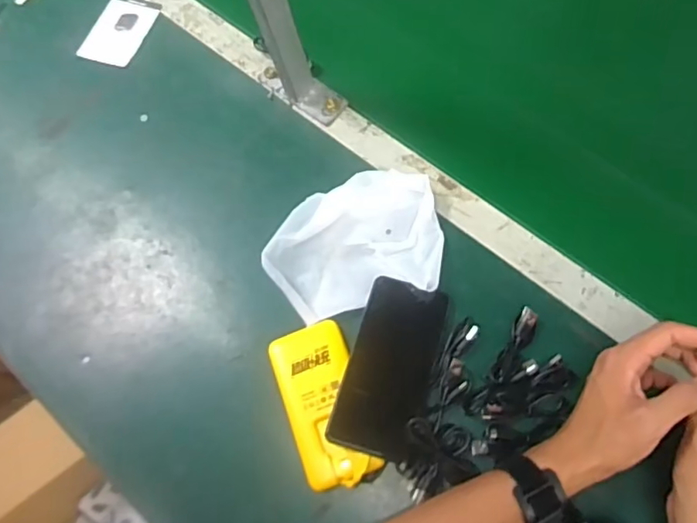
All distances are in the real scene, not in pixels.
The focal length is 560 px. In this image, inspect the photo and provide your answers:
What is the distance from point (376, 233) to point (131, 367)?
26.6 cm

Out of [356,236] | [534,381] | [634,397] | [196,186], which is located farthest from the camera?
[196,186]

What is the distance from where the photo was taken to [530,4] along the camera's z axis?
713 mm

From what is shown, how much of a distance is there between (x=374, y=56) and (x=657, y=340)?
522mm

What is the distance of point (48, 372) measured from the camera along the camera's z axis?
0.549m

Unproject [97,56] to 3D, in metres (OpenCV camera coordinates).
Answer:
(-0.295, -0.241, 0.682)

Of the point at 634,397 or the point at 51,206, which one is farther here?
the point at 51,206

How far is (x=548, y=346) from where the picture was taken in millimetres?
494

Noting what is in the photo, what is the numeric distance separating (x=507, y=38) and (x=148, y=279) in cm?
54.5

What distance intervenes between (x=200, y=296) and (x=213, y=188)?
12.2 cm

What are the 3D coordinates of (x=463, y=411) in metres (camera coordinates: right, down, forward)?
(0.102, 0.132, 0.484)

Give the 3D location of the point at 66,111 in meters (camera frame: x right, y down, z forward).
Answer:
(-0.322, -0.171, 0.662)

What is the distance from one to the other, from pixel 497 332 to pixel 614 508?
0.170m

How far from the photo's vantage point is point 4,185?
0.638 metres

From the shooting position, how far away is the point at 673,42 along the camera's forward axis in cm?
66.8

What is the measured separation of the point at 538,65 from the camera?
75.1 centimetres

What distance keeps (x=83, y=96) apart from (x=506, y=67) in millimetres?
536

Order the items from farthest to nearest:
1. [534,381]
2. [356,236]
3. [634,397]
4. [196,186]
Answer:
[196,186]
[356,236]
[534,381]
[634,397]

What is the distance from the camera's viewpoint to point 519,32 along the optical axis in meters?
0.735

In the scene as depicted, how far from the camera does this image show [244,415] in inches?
20.49

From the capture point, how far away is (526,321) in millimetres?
492

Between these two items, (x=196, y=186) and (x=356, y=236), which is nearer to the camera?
(x=356, y=236)

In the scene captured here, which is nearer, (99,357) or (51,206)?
(99,357)
